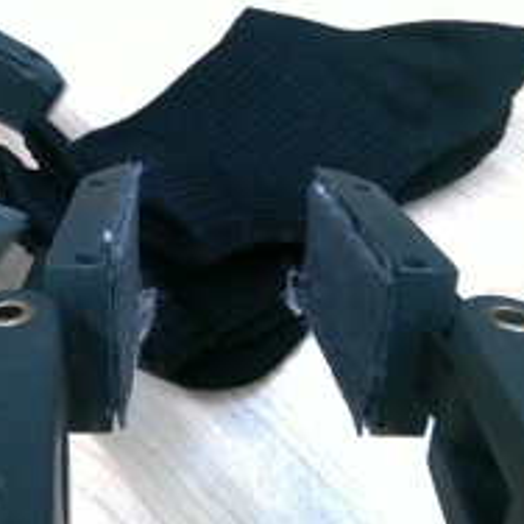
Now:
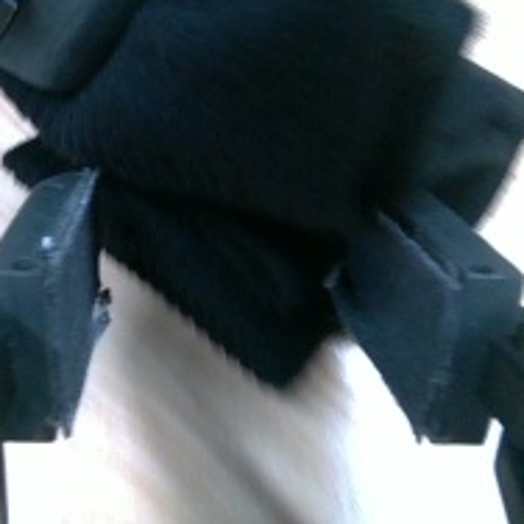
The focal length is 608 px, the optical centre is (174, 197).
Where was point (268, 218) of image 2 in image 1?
[199, 270]
